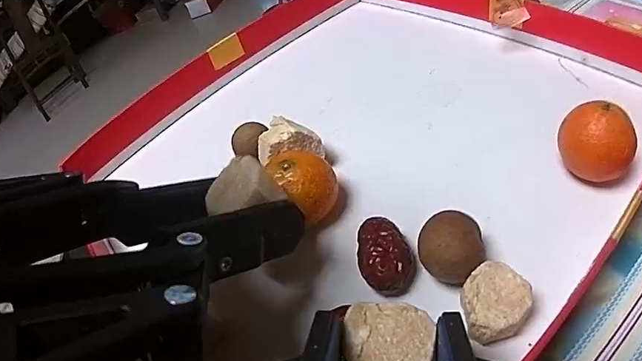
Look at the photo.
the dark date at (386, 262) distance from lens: 6.1 inches
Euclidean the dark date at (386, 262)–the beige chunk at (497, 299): 1.6 inches
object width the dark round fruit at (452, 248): 0.9 inches
